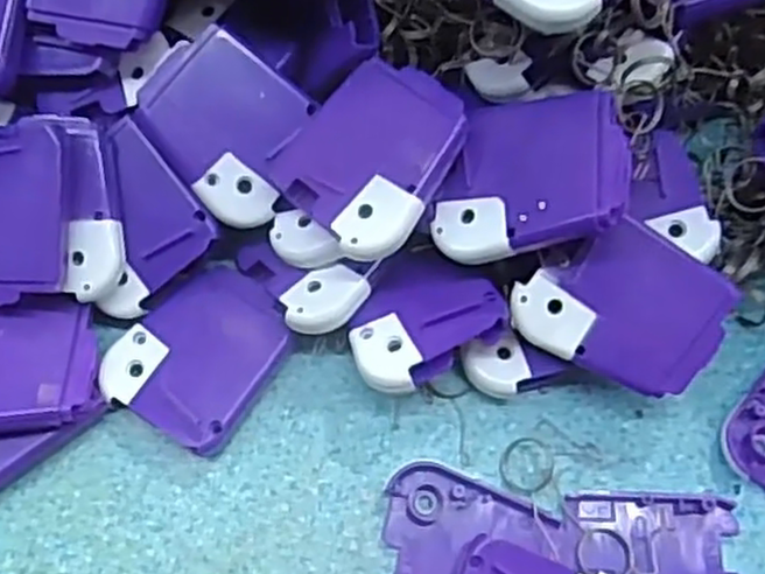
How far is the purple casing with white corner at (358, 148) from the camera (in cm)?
28.6
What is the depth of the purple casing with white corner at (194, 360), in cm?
30.5
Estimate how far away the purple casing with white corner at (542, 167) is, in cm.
27.7
